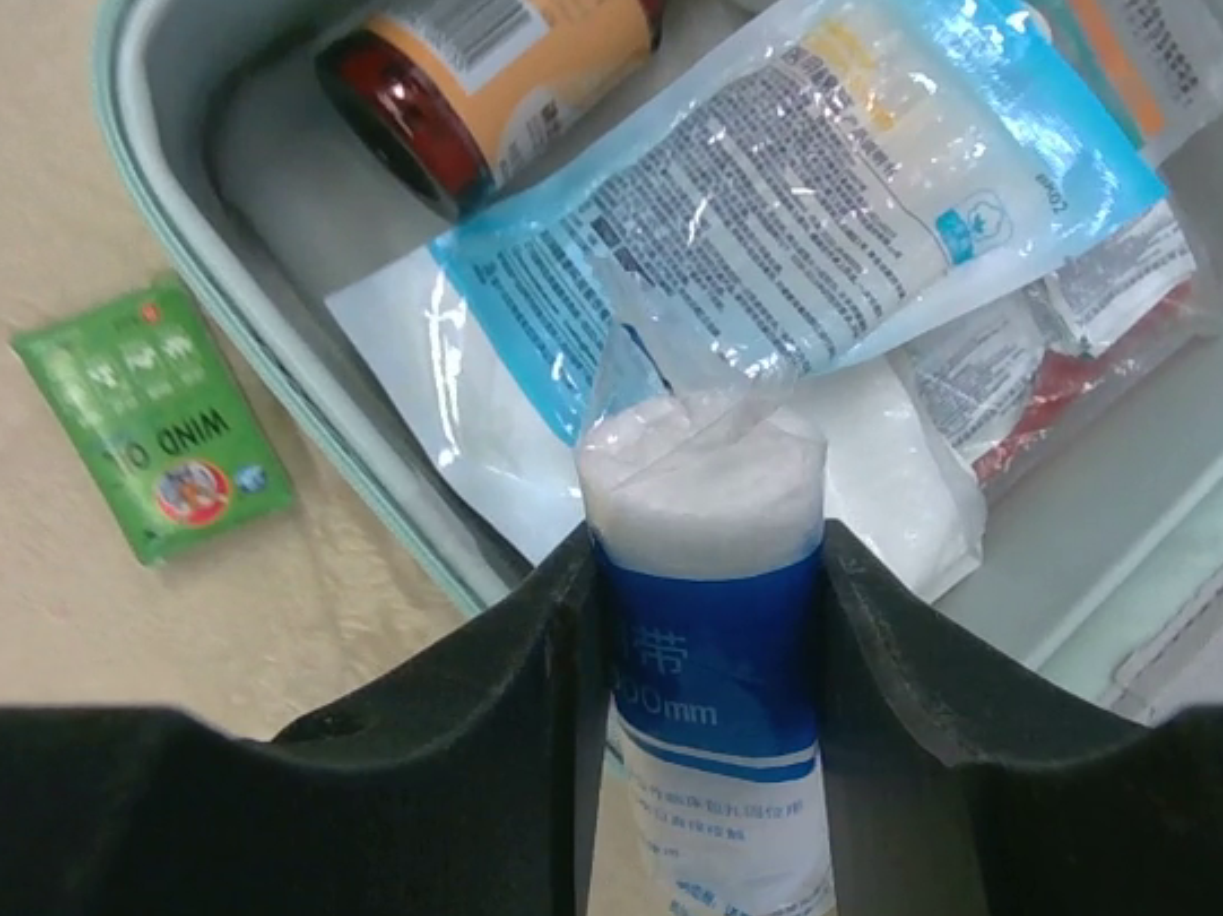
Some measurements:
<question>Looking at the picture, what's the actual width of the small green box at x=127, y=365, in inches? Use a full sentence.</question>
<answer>Edge to edge, the small green box at x=127, y=365 spans 1.4 inches.</answer>
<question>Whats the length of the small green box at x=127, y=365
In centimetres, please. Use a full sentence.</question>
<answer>Measured along its longest side, the small green box at x=127, y=365 is about 5.4 centimetres.</answer>
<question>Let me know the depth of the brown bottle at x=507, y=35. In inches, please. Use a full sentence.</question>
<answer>The brown bottle at x=507, y=35 sits 7.9 inches from the camera.</answer>
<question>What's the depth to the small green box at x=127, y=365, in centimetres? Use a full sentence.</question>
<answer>The distance from the camera to the small green box at x=127, y=365 is 20.8 centimetres.</answer>
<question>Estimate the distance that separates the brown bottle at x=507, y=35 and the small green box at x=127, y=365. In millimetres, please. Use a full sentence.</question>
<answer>Taking depth into account, the brown bottle at x=507, y=35 and the small green box at x=127, y=365 are 107 millimetres apart.</answer>
